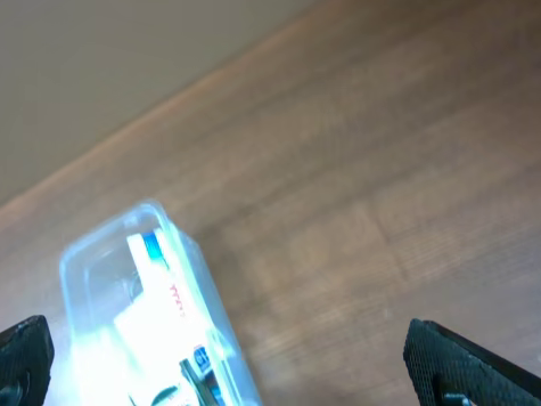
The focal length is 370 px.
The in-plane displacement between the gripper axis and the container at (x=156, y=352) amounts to 81 mm left and 216 mm down.
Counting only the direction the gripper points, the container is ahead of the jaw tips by 194 mm.
